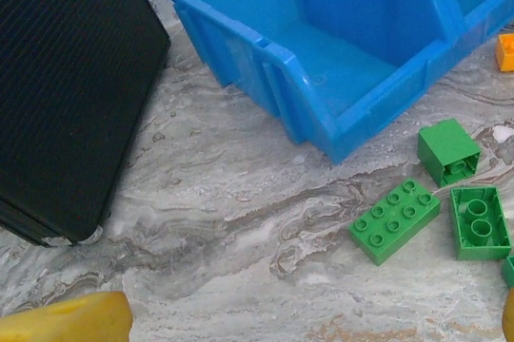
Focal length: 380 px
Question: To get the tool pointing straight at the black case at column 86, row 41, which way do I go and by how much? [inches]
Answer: left 8.1 inches, up 1.3 inches

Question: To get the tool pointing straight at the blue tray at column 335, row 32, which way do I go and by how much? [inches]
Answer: right 1.0 inches, up 1.2 inches

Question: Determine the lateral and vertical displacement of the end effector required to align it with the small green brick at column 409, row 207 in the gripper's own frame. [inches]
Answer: right 2.7 inches, down 2.7 inches

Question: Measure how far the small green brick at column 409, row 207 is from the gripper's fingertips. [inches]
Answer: 7.6 inches

